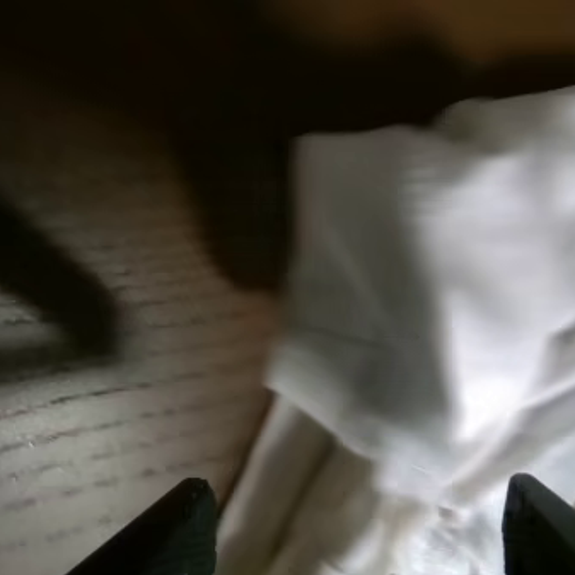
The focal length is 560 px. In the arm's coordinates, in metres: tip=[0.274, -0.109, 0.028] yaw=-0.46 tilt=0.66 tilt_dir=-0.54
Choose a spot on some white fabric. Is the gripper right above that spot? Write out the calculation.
White fabric: at (504, 219)
Spot straight below the gripper: (227, 385)
Error right in the picture ≈ 0.043 m
Error up in the picture ≈ 0.041 m
Picture right, in the arm's axes = (cos(yaw), sin(yaw)) = (cos(-0.46), sin(-0.46)) = (0.896, -0.444)
Picture up, in the arm's axes = (-sin(yaw), cos(yaw)) = (0.444, 0.896)
Move = error right × picture right + error up × picture up = 0.043 × (0.896, -0.444) + 0.041 × (0.444, 0.896) = (0.057, 0.018) m
Goal = tip + move = (0.274, -0.109) + (0.057, 0.018) = (0.331, -0.091) m
Length of the move = √(0.057² + 0.018²) = 0.060 m
Lined up (within 0.02 m)? 0.060 ≥ 0.02, so no
